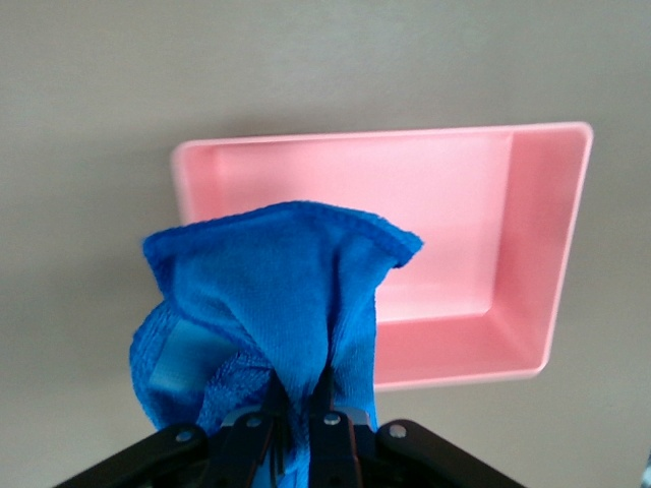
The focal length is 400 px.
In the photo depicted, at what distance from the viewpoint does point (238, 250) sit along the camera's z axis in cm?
14.2

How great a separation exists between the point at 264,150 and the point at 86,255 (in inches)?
8.56

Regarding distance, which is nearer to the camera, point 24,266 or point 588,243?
point 24,266

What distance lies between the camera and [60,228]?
394 millimetres

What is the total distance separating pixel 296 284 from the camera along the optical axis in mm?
137

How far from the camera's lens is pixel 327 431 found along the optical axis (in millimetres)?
110

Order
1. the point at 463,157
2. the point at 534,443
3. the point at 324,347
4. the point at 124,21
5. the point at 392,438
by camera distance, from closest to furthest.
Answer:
the point at 392,438, the point at 324,347, the point at 124,21, the point at 463,157, the point at 534,443

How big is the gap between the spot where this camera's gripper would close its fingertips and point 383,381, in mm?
242

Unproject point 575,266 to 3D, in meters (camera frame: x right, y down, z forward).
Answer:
(0.292, 0.025, 0.461)

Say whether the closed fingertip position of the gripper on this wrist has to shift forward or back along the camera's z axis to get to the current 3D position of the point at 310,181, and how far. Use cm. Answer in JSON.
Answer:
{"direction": "forward", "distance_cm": 23.1}

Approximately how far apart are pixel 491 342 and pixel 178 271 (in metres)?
0.382

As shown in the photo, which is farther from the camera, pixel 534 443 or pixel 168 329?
pixel 534 443

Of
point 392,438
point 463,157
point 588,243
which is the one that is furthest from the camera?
point 588,243

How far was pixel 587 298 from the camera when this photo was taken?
18.88 inches

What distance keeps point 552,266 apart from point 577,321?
0.620 ft

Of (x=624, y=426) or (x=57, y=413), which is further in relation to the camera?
(x=624, y=426)

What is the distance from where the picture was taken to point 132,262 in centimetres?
41.4

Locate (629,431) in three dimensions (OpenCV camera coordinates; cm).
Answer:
(44.0, 27.2, 57.1)

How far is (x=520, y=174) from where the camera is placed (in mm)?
388

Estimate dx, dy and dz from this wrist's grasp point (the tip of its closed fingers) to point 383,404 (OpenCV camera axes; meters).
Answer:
(0.084, 0.148, 0.351)

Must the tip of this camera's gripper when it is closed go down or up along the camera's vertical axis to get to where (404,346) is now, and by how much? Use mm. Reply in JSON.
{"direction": "down", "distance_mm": 50}

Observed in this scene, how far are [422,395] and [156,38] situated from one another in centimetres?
49.9

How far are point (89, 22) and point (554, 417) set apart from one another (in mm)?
712

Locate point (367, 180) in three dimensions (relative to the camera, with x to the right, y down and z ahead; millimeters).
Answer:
(40, -66, 399)

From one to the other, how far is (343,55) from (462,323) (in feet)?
1.043

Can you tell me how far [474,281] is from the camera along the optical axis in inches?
17.89

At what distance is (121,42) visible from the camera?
0.339 metres
